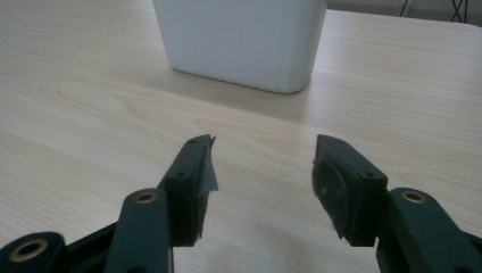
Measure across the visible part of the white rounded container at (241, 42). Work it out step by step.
True span ≈ 14.0 cm
Edge pixels: (165, 46), (317, 46)
Span in the image = 317 − 165 = 152 px
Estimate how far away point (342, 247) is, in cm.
12.2
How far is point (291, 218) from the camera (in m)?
0.134
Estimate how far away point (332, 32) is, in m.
0.330
